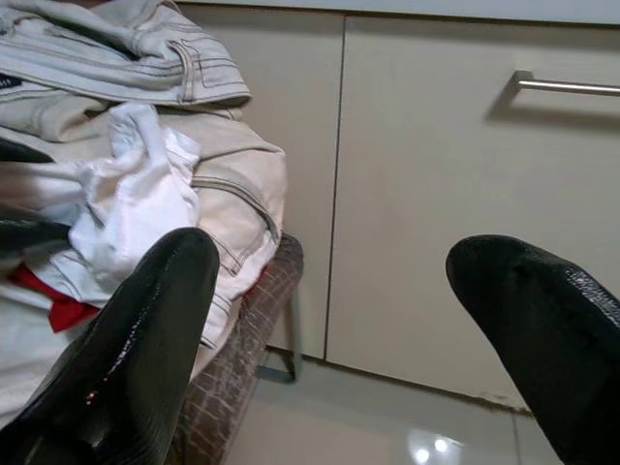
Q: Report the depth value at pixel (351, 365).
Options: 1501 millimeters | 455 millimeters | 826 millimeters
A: 826 millimeters
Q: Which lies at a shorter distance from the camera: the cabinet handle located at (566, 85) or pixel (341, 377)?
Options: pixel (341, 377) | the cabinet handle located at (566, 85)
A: the cabinet handle located at (566, 85)
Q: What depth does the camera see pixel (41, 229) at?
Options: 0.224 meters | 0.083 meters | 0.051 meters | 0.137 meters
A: 0.224 meters
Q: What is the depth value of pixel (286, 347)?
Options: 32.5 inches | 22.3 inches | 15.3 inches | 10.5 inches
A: 32.5 inches
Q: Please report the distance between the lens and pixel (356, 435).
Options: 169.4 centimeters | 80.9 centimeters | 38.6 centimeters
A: 80.9 centimeters
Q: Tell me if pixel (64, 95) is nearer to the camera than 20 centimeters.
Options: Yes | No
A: No
